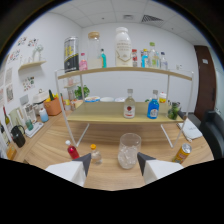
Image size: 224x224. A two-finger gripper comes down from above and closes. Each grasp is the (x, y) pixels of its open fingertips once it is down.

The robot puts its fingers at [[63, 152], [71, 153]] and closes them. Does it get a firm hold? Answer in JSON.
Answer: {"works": false, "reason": "misses"}

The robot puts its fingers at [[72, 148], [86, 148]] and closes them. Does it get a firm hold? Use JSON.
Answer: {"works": false, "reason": "finger_hits_object"}

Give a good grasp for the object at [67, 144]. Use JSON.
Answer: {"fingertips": [[64, 146], [77, 148]]}

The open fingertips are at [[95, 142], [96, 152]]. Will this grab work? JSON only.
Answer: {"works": false, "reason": "blocked"}

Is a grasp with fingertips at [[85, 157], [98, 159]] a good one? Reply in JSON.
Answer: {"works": false, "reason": "misses"}

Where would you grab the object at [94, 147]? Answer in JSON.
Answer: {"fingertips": [[88, 150], [100, 153]]}

